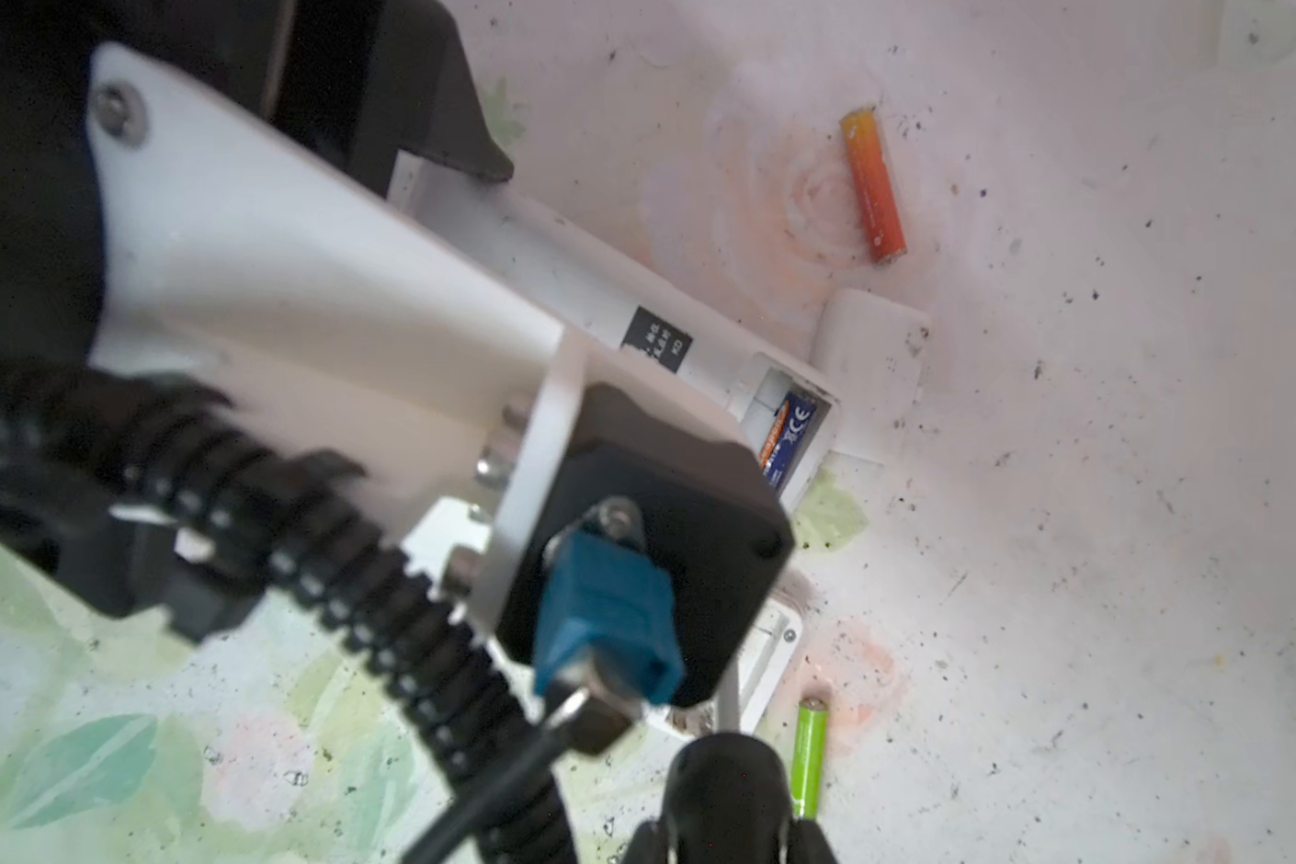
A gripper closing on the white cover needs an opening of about 3.8 centimetres.
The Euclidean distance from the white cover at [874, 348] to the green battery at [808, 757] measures 13.0 centimetres.
